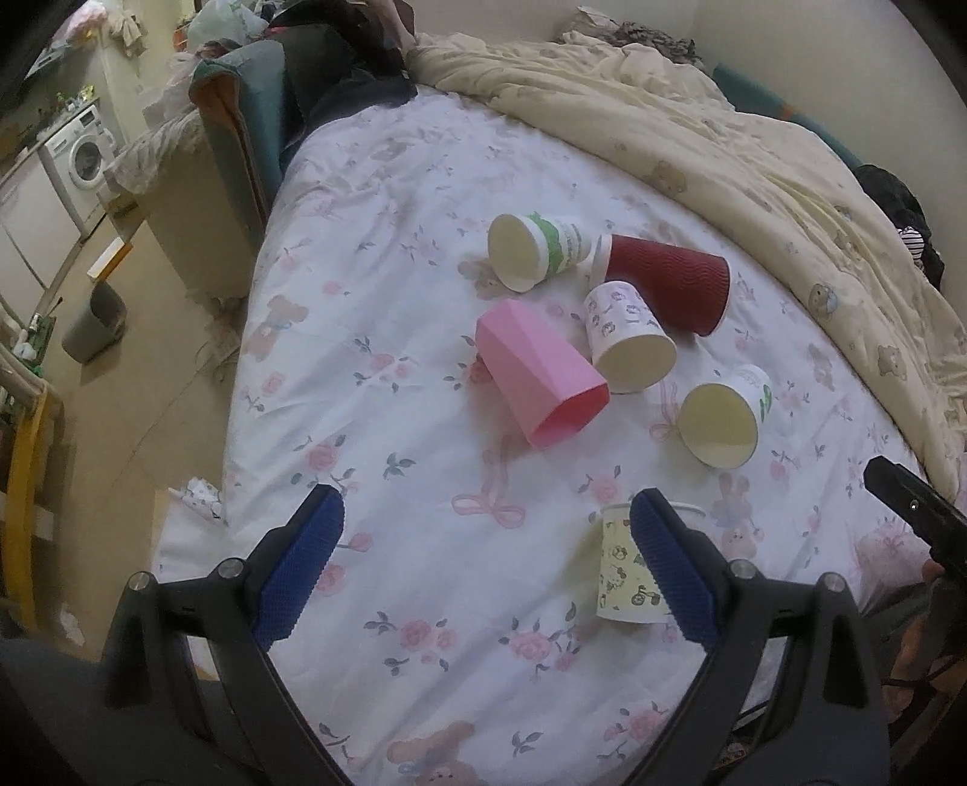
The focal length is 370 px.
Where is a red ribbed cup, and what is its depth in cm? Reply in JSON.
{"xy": [683, 285], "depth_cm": 28.9}
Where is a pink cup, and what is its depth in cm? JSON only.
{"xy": [552, 389], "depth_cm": 21.6}
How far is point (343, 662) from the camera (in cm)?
15.8
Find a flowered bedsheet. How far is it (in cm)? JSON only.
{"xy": [448, 645], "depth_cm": 18.0}
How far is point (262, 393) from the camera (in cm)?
23.7
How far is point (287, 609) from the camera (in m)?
0.071
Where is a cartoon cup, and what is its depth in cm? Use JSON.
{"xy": [720, 418], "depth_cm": 24.0}
